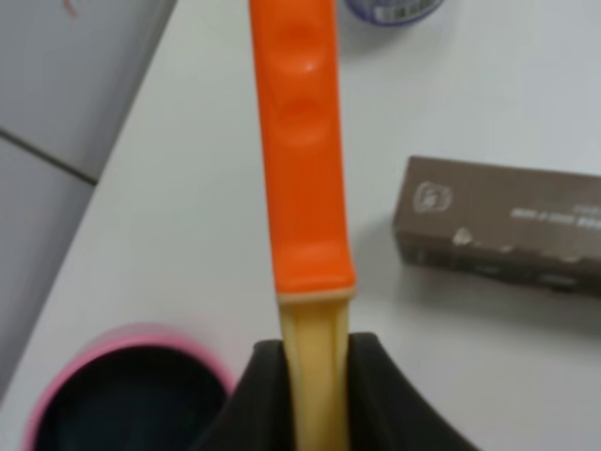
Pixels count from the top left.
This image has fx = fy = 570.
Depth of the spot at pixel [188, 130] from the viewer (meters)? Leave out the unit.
0.363
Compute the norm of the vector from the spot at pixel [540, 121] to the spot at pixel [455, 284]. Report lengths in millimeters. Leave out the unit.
99
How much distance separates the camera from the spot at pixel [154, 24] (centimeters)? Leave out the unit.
42.3
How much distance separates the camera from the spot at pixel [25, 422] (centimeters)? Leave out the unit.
32.7
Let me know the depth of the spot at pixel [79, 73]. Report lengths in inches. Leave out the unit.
15.0
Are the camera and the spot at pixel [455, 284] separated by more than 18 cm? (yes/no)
yes
